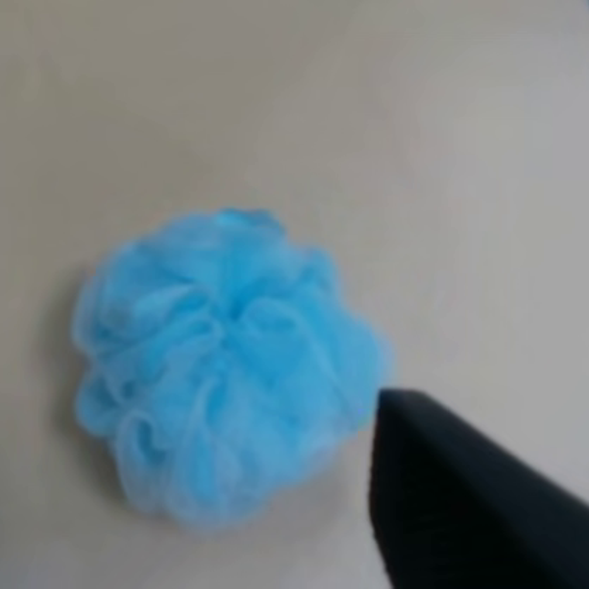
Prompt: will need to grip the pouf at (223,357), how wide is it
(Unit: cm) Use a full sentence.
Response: Edge to edge, the pouf at (223,357) spans 12.4 cm.

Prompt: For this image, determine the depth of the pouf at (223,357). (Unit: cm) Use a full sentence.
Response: The depth of the pouf at (223,357) is 34.7 cm.

